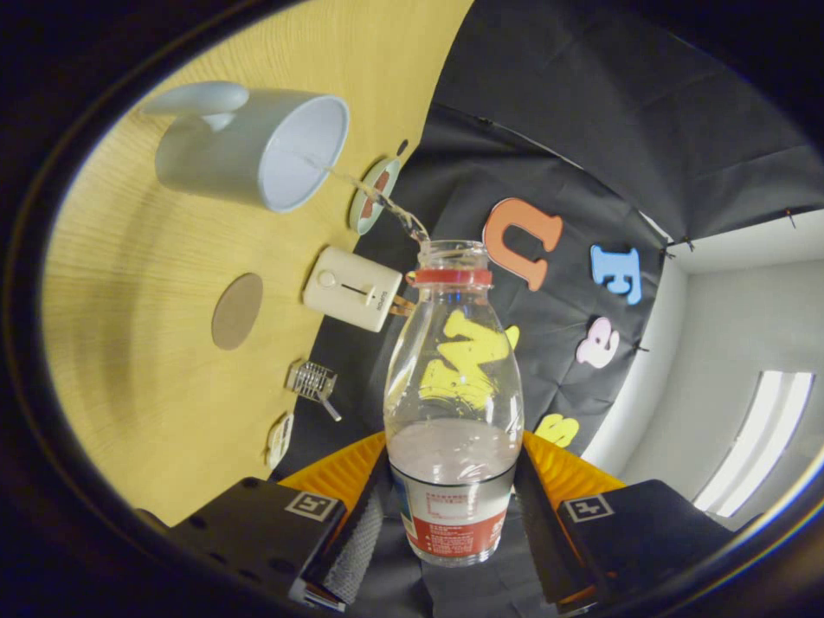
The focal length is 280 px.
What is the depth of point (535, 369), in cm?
105.4
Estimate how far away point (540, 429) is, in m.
1.134
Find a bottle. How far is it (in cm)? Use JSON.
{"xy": [451, 386], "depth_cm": 9.7}
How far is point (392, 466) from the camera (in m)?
0.104
